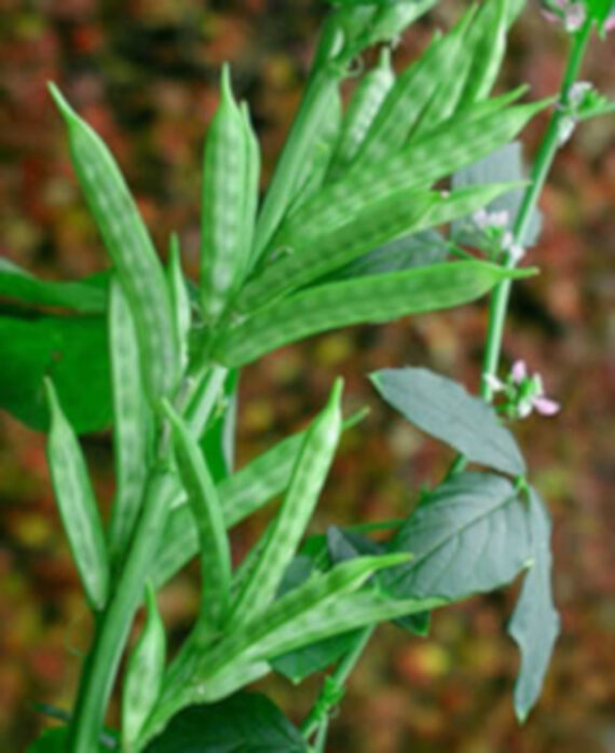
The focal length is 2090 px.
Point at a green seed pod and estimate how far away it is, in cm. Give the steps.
Pixel: (125, 250)
Edges: (52, 84), (175, 386)
Span in pixels = √((175 − 52)² + (386 − 84)²) = 326 px
Actual span ≈ 7.6 cm
Depth = focal length × actual span ÷ span in pixels = 2090 × 7.6 ÷ 326 = 48.7 cm
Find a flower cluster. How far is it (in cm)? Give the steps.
Pixel: (522, 393)
Edges: (484, 374), (555, 413)
Span in pixels = √((555 − 484)² + (413 − 374)²) = 81 px
Actual span ≈ 2.1 cm
Depth = focal length × actual span ÷ span in pixels = 2090 × 2.1 ÷ 81 = 54.2 cm
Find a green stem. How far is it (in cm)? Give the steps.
Pixel: (490, 347)
Edges: (317, 747), (587, 24)
Span in pixels = √((587 − 317)² + (747 − 24)²) = 772 px
Actual span ≈ 20.1 cm
Depth = focal length × actual span ÷ span in pixels = 2090 × 20.1 ÷ 772 = 54.4 cm
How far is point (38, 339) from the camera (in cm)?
59.1
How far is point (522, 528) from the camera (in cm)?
52.1
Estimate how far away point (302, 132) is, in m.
0.507
